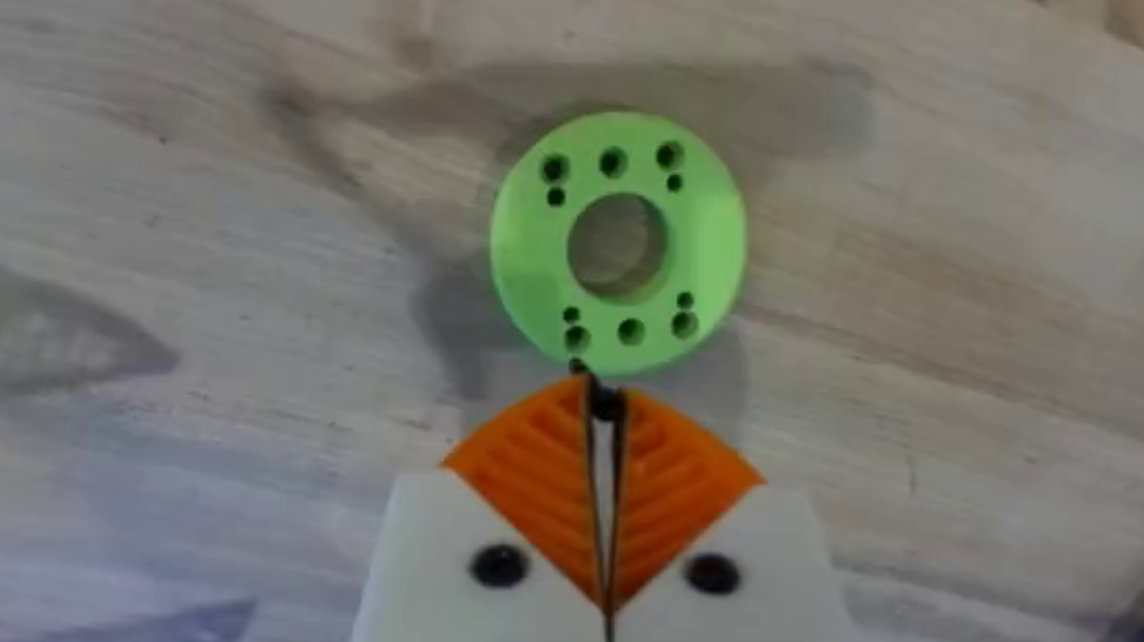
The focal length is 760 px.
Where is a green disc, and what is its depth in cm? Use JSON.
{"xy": [619, 152], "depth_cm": 25.1}
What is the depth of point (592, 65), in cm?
25.8
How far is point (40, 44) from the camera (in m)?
0.233
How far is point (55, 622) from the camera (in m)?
0.287
